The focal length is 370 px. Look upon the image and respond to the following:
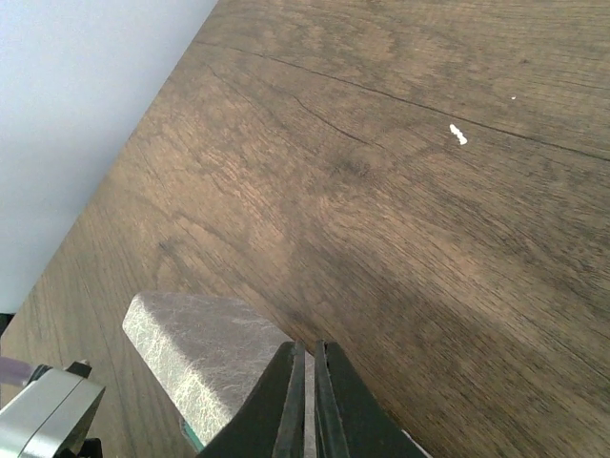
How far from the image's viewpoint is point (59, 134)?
469 mm

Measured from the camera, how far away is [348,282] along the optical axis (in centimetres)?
19.7

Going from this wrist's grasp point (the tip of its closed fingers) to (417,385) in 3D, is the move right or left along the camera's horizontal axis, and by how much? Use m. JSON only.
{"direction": "right", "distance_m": 0.048}

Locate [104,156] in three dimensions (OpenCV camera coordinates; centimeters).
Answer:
(-27.6, -10.0, 51.2)

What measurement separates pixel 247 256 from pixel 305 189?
6.0 cm

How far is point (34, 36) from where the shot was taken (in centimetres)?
41.3

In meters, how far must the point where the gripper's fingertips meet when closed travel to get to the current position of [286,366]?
0.019

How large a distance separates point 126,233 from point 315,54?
252 mm

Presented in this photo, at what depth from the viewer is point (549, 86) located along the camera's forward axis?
0.554 ft

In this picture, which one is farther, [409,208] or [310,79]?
[310,79]

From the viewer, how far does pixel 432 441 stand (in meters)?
0.148

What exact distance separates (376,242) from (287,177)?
0.089m

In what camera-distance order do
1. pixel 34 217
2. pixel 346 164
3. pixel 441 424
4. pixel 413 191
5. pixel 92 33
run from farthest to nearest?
1. pixel 34 217
2. pixel 92 33
3. pixel 346 164
4. pixel 413 191
5. pixel 441 424

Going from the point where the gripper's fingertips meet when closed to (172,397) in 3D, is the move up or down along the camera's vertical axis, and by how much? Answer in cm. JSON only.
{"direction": "down", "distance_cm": 2.4}

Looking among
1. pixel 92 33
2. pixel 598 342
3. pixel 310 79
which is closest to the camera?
pixel 598 342

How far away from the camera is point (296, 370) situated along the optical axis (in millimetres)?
77

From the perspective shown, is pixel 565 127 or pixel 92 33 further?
pixel 92 33

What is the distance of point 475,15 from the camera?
20.8 cm

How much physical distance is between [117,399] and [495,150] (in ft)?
1.017

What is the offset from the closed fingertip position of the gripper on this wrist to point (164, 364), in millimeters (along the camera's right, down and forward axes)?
(-52, 15, 40)

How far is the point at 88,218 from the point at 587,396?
492 mm

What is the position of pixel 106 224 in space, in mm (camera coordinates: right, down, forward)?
(-220, -5, 414)

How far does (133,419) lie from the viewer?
266 mm

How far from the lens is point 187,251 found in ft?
0.978

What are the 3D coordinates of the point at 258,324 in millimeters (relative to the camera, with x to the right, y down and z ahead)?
(-22, 47, 181)

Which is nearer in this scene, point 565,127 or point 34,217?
point 565,127

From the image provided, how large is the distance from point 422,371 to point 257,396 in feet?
0.378
